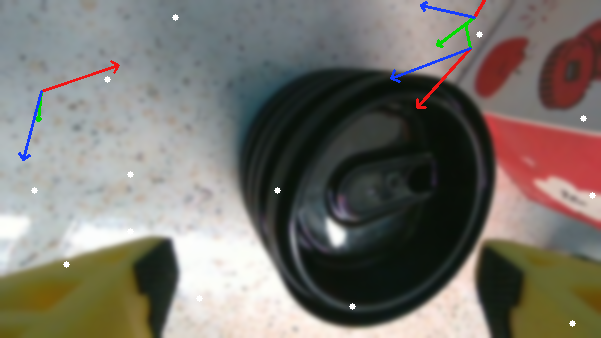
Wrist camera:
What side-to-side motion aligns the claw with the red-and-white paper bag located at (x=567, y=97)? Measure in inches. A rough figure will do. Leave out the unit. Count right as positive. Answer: 4
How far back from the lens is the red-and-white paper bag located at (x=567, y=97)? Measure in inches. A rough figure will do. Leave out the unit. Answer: 6
